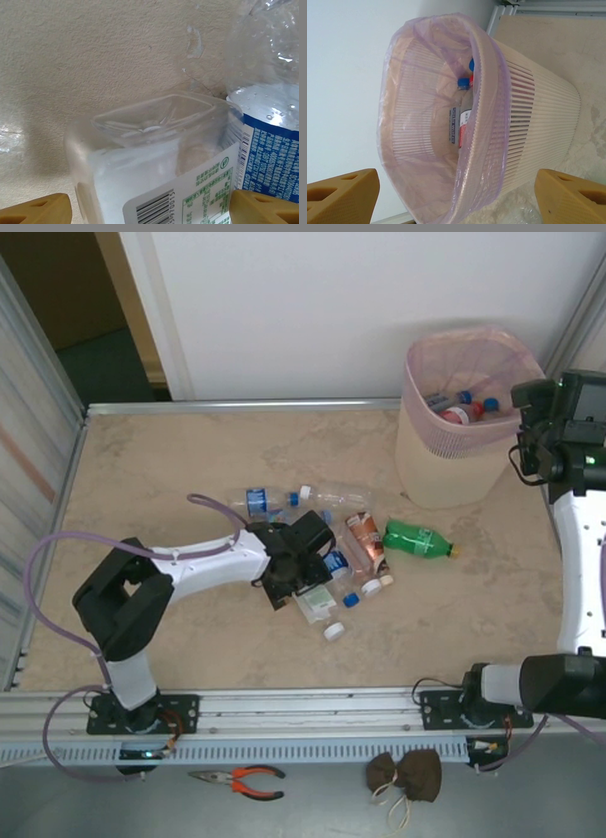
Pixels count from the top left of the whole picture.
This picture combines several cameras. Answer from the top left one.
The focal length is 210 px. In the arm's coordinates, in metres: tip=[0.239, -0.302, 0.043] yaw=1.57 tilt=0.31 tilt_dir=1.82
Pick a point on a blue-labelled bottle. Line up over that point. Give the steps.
Blue-labelled bottle: at (281, 153)
Spot straight below the gripper: (148, 200)
Error right in the picture ~ 0.046 m
Error up in the picture ~ 0.029 m
Picture right, in the arm's axes = (cos(yaw), sin(yaw)) = (cos(1.57), sin(1.57)) = (0.001, 1.000)
Picture up, in the arm's axes = (-sin(yaw), cos(yaw)) = (-1.000, 0.001)
Move = error right * picture right + error up * picture up = 0.046 * (0.001, 1.000) + 0.029 * (-1.000, 0.001) = (-0.029, 0.046) m
Goal = tip + move = (0.239, -0.302) + (-0.029, 0.046) = (0.210, -0.256) m
Distance to move = sqrt((-0.029)**2 + 0.046**2) = 0.054 m
Lined up to begin with (within 0.02 m)? 0.054 >= 0.02, so no
